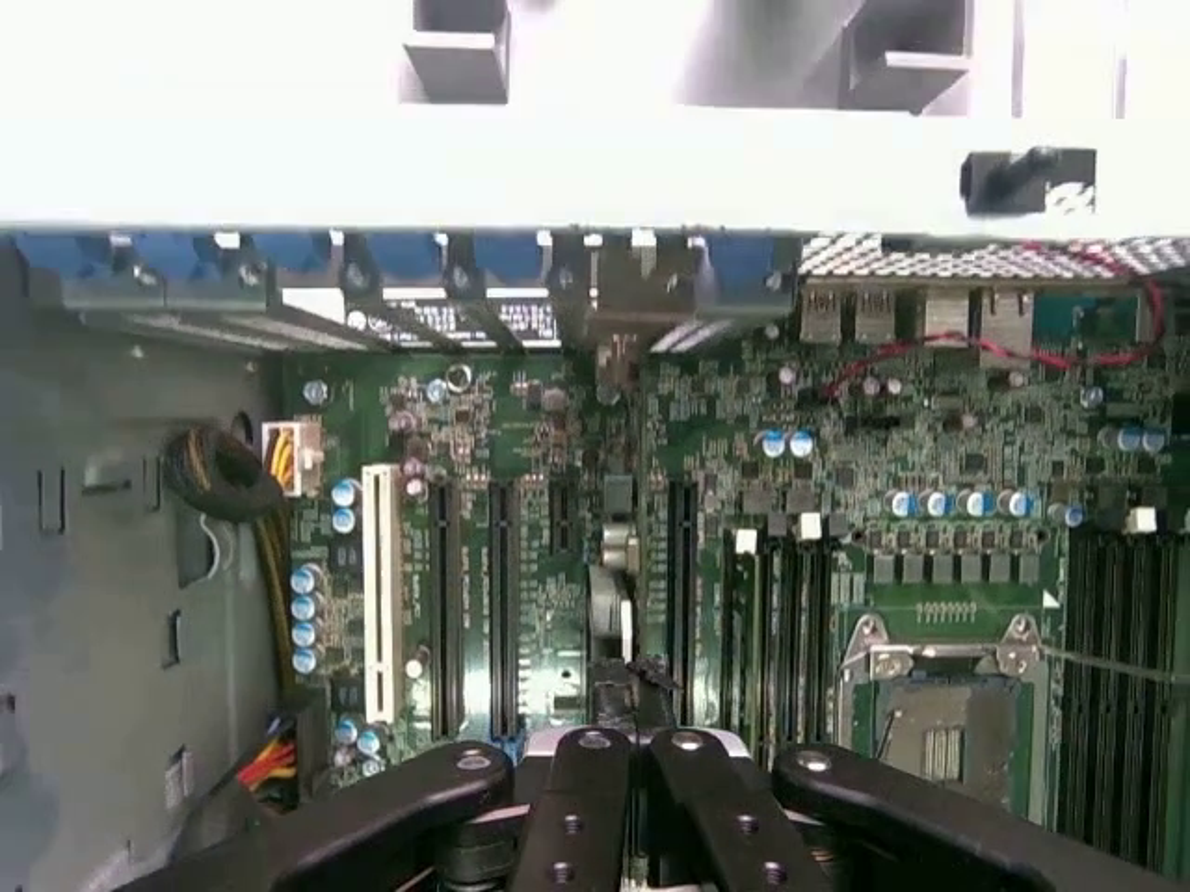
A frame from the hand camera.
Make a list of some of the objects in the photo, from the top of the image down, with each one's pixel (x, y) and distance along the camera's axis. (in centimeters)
red wire: [1155, 298]; 22.8 cm
blue capacitor: [1153, 441]; 25.1 cm
blue capacitor: [800, 443]; 24.6 cm
blue capacitor: [774, 446]; 24.6 cm
black cable bundle: [207, 467]; 19.0 cm
black memory slot: [562, 489]; 25.1 cm
blue capacitor: [902, 504]; 24.9 cm
blue capacitor: [343, 521]; 24.6 cm
black memory slot: [445, 537]; 25.1 cm
white expansion slot: [382, 550]; 24.5 cm
green motherboard: [960, 567]; 25.3 cm
black memory slot: [681, 569]; 25.2 cm
black memory slot: [502, 575]; 25.5 cm
blue capacitor: [305, 578]; 24.6 cm
black memory slot: [815, 591]; 25.5 cm
blue capacitor: [304, 634]; 24.6 cm
black memory slot: [787, 653]; 25.7 cm
blue capacitor: [305, 658]; 24.7 cm
blue capacitor: [346, 731]; 25.1 cm
blue capacitor: [369, 742]; 25.2 cm

